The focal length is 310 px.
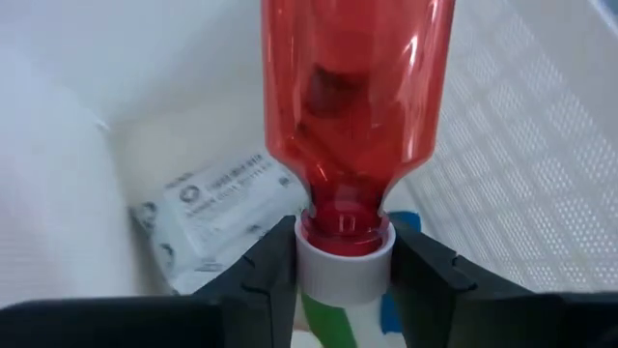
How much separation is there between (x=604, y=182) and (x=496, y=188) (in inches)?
2.53

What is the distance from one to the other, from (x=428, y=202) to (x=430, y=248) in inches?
9.24

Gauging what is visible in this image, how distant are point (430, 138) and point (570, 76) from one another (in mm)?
136

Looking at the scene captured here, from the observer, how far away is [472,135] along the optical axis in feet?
0.739

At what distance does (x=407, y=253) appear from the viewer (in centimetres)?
8.0

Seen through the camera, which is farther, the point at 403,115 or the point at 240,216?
the point at 240,216

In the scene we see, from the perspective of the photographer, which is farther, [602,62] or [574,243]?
[574,243]

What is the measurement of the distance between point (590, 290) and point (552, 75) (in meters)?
0.130

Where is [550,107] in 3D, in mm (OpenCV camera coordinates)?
(133, -38, 171)

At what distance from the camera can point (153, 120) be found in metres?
0.316

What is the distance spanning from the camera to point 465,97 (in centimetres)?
21.9

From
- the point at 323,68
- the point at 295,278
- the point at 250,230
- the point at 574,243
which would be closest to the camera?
the point at 323,68

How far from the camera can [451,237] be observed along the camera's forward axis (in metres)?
0.284

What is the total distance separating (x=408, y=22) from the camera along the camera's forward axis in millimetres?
64

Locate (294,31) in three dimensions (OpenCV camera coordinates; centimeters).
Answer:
(-0.4, -3.1, 6.7)

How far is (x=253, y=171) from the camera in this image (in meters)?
0.287

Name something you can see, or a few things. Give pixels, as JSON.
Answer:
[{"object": "green tube", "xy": [323, 314]}]

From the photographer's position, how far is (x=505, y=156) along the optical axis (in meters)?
0.207
